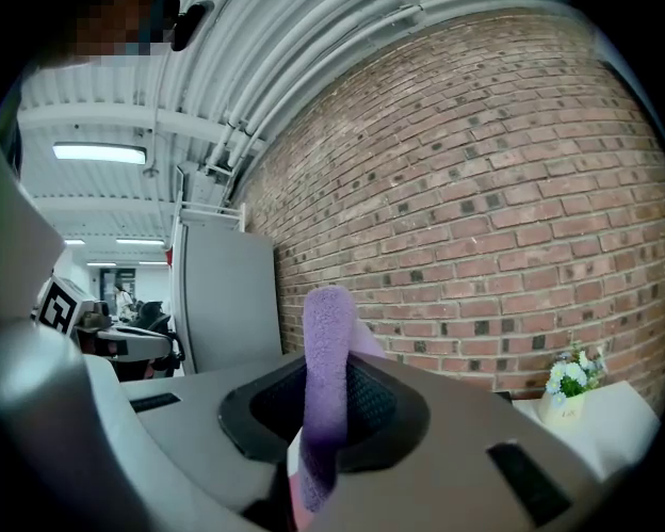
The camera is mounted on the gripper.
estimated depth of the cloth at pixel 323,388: 3.2 inches
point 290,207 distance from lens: 38.1 inches
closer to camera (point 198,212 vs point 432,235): point 432,235
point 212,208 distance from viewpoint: 46.9 inches
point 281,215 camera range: 40.6 inches
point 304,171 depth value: 34.9 inches
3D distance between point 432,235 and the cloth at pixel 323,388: 20.4 inches
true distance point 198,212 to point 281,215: 31.5 inches
